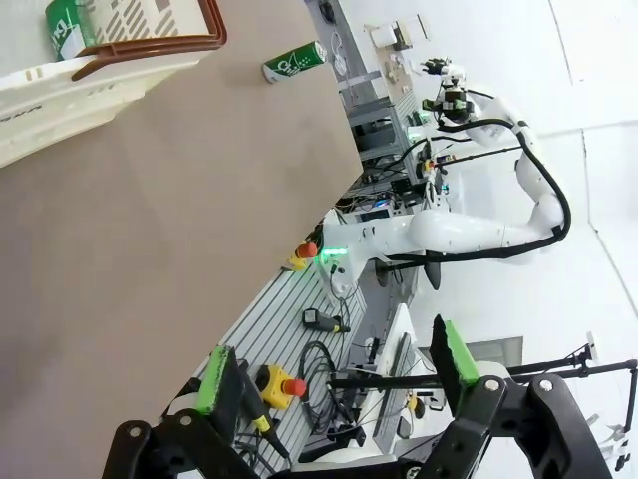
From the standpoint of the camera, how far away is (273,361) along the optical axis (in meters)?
0.840

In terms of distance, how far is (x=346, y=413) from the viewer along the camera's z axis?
0.961 meters

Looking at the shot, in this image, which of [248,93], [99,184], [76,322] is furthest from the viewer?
[248,93]

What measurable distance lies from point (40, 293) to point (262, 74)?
0.606 metres

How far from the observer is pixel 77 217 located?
0.340 meters

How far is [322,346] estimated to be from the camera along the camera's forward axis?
1.024 metres

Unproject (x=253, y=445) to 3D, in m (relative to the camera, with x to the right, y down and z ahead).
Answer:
(-0.138, 0.422, 0.677)

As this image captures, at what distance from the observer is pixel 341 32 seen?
12.242ft

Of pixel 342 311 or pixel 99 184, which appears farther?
pixel 342 311

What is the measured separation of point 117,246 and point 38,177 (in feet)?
0.420

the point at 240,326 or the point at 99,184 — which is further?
the point at 240,326

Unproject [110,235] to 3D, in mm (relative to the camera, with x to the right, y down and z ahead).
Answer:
(-245, -12, 378)

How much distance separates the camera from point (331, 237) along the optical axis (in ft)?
3.511

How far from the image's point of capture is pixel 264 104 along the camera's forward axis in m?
0.696

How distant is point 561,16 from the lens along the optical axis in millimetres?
2748

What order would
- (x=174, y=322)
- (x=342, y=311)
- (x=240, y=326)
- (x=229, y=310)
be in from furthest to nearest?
(x=342, y=311)
(x=240, y=326)
(x=229, y=310)
(x=174, y=322)

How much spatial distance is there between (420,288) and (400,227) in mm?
3734

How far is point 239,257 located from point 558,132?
440.6 cm

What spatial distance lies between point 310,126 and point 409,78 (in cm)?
265.9

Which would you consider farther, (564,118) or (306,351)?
(564,118)

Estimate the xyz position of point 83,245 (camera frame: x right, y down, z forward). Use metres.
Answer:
(-0.262, 0.001, 0.345)

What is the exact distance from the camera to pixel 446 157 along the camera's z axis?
315.0cm

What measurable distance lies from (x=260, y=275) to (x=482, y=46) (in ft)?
13.527
